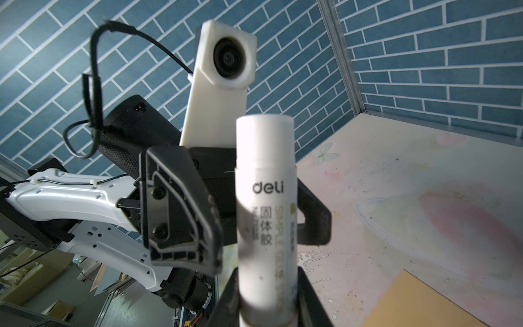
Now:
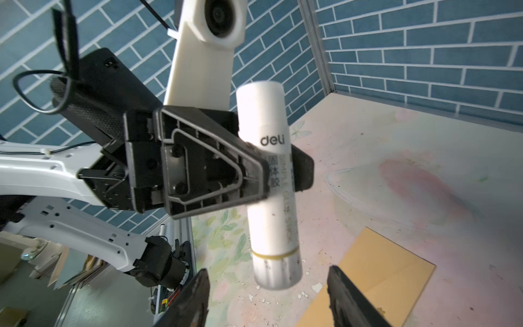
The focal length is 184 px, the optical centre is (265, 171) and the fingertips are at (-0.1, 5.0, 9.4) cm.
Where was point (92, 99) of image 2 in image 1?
[122, 140]
